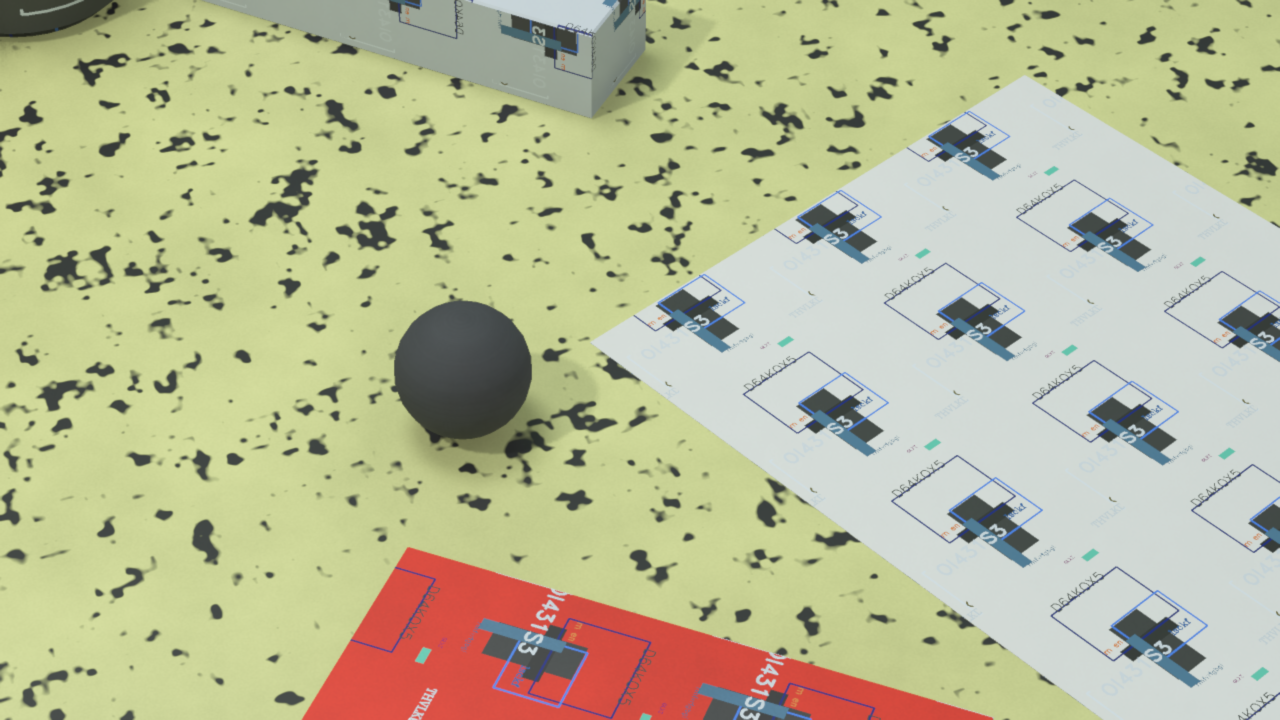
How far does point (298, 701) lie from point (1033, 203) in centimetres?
32.3

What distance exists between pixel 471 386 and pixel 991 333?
17.9 centimetres

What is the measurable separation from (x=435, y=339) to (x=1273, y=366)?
271mm

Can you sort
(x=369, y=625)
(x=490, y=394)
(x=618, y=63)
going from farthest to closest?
(x=618, y=63) > (x=490, y=394) > (x=369, y=625)

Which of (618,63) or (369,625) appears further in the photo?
(618,63)

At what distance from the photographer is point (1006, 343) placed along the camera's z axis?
1013mm

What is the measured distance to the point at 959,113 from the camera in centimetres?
110.2

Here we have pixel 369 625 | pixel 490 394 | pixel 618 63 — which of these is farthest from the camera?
pixel 618 63

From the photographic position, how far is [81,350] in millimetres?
1006

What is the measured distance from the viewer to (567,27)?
1075 mm

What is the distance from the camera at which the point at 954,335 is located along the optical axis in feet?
3.331

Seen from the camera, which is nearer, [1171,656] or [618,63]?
[1171,656]

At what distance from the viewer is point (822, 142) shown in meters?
1.089

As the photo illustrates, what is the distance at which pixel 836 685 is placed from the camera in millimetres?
878

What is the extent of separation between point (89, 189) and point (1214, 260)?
38.0 centimetres

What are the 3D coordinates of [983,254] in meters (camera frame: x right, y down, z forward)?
(0.114, -0.035, 1.045)

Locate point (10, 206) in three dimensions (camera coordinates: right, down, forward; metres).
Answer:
(-0.213, -0.052, 1.059)

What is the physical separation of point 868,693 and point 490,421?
0.512 ft

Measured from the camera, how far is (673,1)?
1149 mm

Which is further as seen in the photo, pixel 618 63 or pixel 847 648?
pixel 618 63

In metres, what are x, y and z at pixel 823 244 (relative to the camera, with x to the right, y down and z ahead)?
(0.061, -0.039, 1.048)

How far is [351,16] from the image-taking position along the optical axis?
3.663ft

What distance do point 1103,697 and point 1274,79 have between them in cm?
30.7
